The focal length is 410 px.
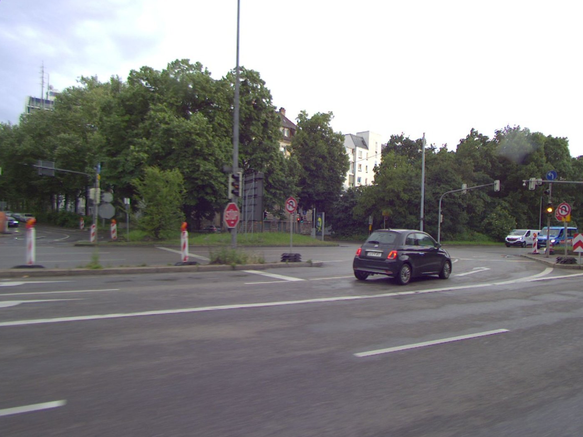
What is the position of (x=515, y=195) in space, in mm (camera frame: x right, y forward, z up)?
(30413, 54706, 3056)

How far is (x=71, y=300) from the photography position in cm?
709

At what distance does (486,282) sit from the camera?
10799 millimetres

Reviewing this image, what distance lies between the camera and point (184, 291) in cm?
826

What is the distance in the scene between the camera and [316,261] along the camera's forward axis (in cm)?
1682

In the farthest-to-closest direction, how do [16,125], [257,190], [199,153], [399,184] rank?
[16,125], [399,184], [199,153], [257,190]

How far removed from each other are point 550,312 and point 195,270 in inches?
353

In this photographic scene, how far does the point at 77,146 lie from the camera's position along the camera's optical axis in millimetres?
55294

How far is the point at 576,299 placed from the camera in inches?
337

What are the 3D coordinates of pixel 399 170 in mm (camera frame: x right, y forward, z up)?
(12679, 47705, 5428)

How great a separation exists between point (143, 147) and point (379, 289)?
31.0 m

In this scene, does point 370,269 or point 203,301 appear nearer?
point 203,301

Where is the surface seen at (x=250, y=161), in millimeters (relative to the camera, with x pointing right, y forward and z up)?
(-4157, 41794, 5545)

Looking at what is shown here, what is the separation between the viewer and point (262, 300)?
7509 mm

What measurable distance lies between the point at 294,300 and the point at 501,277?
746 centimetres

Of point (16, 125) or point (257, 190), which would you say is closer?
point (257, 190)

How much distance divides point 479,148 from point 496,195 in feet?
25.0

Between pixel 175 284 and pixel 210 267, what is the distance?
3.85 metres

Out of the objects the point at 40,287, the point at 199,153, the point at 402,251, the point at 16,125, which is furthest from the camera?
the point at 16,125

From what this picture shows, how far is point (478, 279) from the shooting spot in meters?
11.5

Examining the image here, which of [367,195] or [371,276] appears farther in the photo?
[367,195]

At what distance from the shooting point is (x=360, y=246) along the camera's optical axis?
10.9 metres

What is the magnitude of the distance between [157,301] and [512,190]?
5784 centimetres
